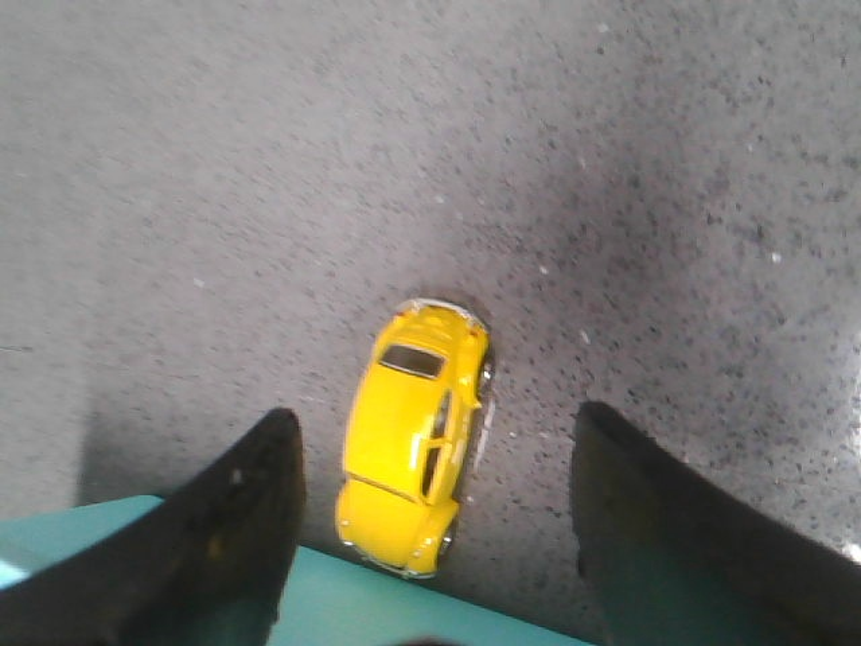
Operator: How far forward is the yellow beetle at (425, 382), measured from the fingertips along where the gripper points? (Unit: inches)
Robot: Approximately 4.7 inches
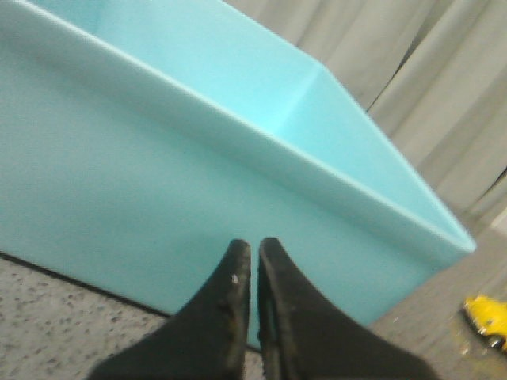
Operator: How far forward is the yellow beetle, measured from the fingertips along where the gripper points? (Unit: inches)
Robot: Approximately 8.1 inches
